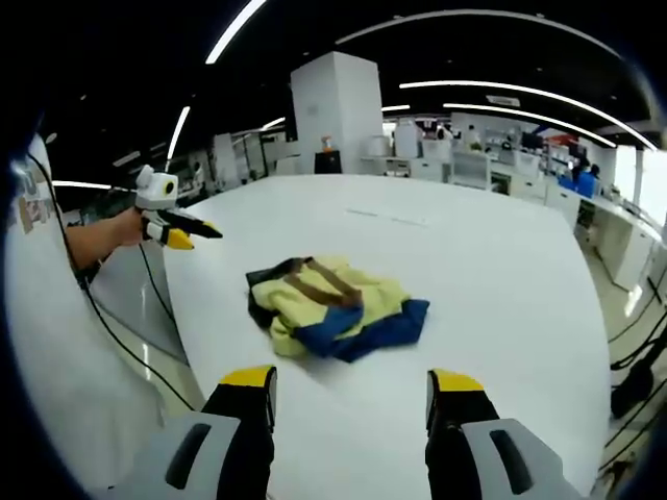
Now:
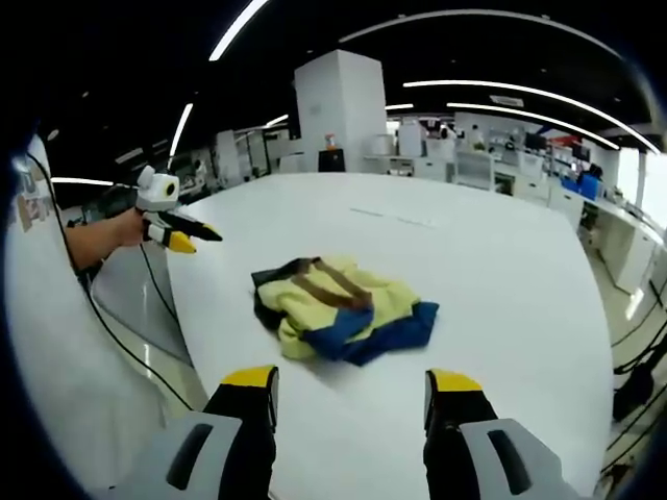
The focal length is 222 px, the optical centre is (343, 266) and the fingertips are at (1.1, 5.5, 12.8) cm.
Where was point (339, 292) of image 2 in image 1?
[329, 290]
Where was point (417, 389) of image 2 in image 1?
[408, 386]
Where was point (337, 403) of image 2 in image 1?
[328, 400]
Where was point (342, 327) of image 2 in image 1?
[332, 324]
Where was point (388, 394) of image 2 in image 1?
[378, 390]
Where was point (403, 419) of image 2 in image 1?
[396, 416]
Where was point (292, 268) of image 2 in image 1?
[285, 267]
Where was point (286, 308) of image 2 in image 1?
[278, 307]
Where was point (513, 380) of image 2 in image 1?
[507, 378]
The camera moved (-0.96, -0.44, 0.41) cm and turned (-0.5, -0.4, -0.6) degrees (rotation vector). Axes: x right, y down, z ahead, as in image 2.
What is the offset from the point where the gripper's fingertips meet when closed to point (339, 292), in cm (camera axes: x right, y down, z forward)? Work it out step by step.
In image 1: (329, 290)
Lens distortion: small
With the camera's turn undone = (329, 290) rotated by (0.5, 0.4, 0.6) degrees = (330, 288)
Shift in x = 330 - 339 = -9 px, too small to triangulate
Estimated depth ≈ 28.0 cm
Right of the camera = (x - centre x) · depth / focal length = (339 - 343) · 28.0 / 222 = -0.5 cm
Down from the camera = (y - centre y) · depth / focal length = (292 - 266) · 28.0 / 222 = 3.3 cm
From the fingertips = (right, down, depth) - fingertips = (-0.5, 3.3, 28.0) - (1.1, 5.5, 12.8) = (-1.6, -2.2, 15.2) cm
Is that point where the fingertips would close? no
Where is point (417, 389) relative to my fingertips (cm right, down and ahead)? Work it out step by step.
In image 1: (408, 386)
Lens distortion: too large to triangulate
Estimated depth ≈ 18.7 cm
Right of the camera ≈ 7.3 cm
Down from the camera ≈ 12.2 cm
From the fingertips = (right, down, depth) - fingertips = (7.3, 12.2, 18.7) - (1.1, 5.5, 12.8) = (6.2, 6.7, 5.9) cm
Is that point where the fingertips would close? no
